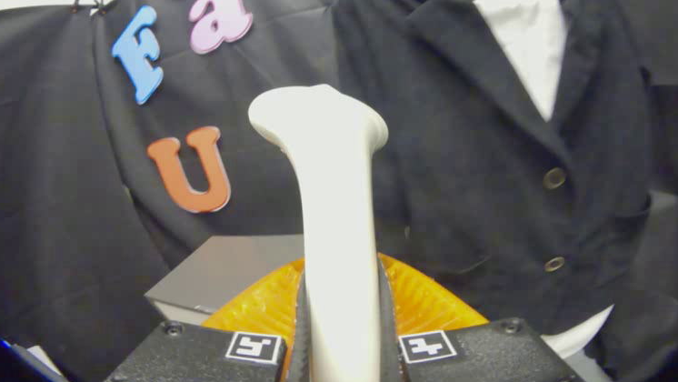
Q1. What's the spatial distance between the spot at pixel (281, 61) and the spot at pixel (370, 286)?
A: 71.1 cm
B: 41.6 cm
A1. A

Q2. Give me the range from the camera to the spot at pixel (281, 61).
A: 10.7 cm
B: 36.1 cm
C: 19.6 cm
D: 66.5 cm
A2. D

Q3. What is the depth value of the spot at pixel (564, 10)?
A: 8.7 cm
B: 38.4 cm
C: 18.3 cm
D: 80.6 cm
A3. C

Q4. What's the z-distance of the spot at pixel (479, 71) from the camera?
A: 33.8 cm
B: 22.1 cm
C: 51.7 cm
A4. B

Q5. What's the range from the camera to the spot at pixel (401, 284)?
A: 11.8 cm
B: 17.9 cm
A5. A

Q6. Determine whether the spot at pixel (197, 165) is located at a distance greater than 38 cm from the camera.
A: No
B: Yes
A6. B

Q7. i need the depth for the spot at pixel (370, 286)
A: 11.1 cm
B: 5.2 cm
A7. A

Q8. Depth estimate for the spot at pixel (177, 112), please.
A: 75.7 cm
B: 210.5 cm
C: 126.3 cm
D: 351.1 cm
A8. A

